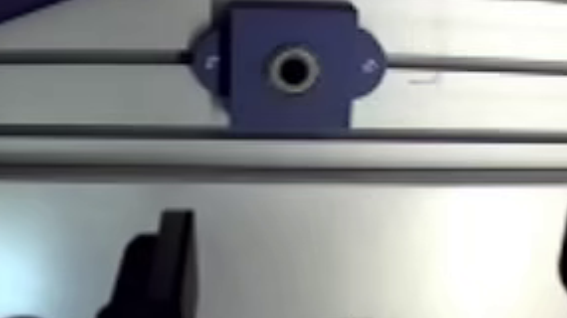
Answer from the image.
If I'm looking through this camera, how far away is point <160, 60>? about 475 millimeters
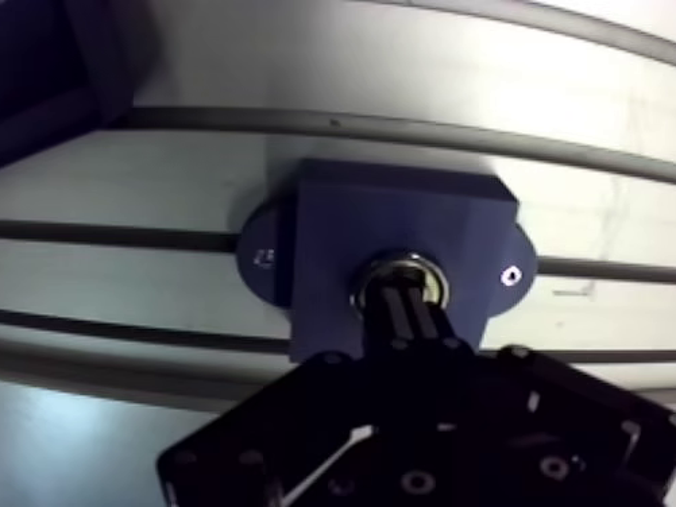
If I'm looking through this camera, how far away is point <33, 451>? about 247 millimeters
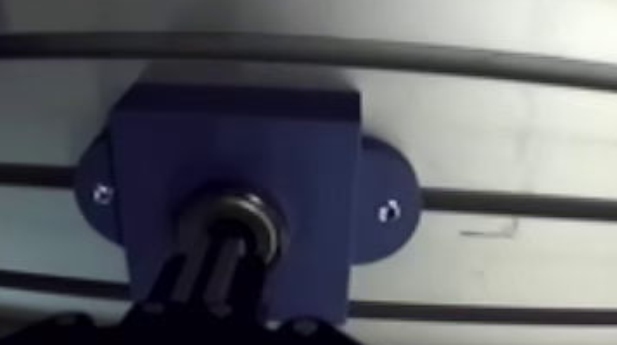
If I'm looking through this camera, how far away is point <64, 118>? about 220 millimeters
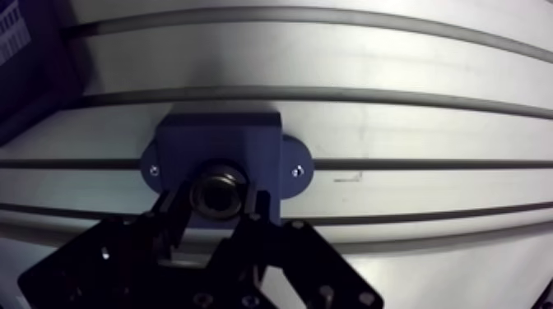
If I'm looking through this camera, how far away is point <76, 219>? about 239 millimeters
